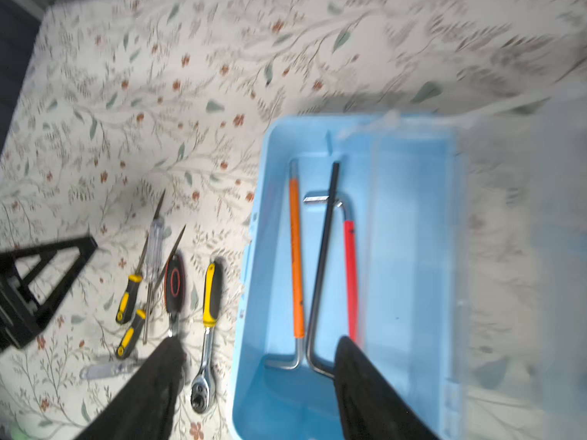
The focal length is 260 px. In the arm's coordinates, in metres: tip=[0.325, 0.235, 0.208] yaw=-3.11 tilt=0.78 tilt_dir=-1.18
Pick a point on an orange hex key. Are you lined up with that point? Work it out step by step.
Orange hex key: at (297, 265)
Going straight down, the gripper lands at: (316, 302)
Gap right in the picture ≈ -0.017 m
Gap up in the picture ≈ 0.035 m
Picture right, in the arm's axes = (cos(yaw), sin(yaw)) = (cos(-3.11), sin(-3.11)) = (-1.000, -0.032)
Picture up, in the arm's axes = (-sin(yaw), cos(yaw)) = (0.032, -1.000)
Move = gap right × picture right + gap up × picture up = -0.017 × (-1.000, -0.032) + 0.035 × (0.032, -1.000) = (0.018, -0.034) m
Target = tip + move = (0.325, 0.235) + (0.018, -0.034) = (0.343, 0.201) m
Distance to move = √(0.018² + (-0.034)²) = 0.038 m
Lined up (within 0.02 m)? 0.038 ≥ 0.02, so no
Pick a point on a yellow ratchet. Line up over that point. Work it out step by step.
Yellow ratchet: at (209, 310)
Going straight down, the gripper lands at: (316, 302)
Gap right in the picture ≈ -0.119 m
Gap up in the picture ≈ -0.010 m
Picture right, in the arm's axes = (cos(yaw), sin(yaw)) = (cos(-3.11), sin(-3.11)) = (-1.000, -0.032)
Picture up, in the arm's axes = (-sin(yaw), cos(yaw)) = (0.032, -1.000)
Move = gap right × picture right + gap up × picture up = -0.119 × (-1.000, -0.032) + (-0.010) × (0.032, -1.000) = (0.119, 0.014) m
Target = tip + move = (0.325, 0.235) + (0.119, 0.014) = (0.444, 0.249) m
Distance to move = √(0.119² + 0.014²) = 0.120 m
Lined up before moving (within 0.02 m)? 0.120 ≥ 0.02, so no
